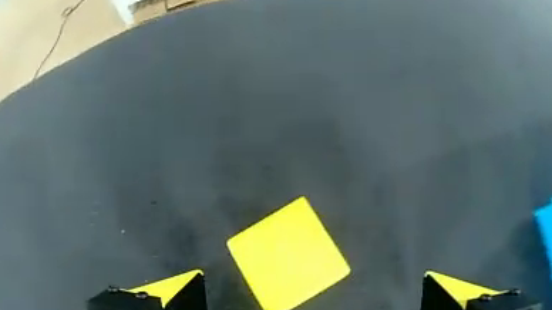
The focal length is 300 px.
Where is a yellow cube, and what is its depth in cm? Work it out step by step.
Location: (288, 256)
Edges: (264, 219), (311, 296)
Apparent span = √((311 − 264)² + (296 − 219)²) = 90 px
Real span ≈ 3.2 cm
Depth = focal length × real span ÷ apparent span = 300 × 3.2 ÷ 90 = 10.7 cm
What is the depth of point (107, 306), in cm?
6.6
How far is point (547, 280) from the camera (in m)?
0.121
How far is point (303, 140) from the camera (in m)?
0.142
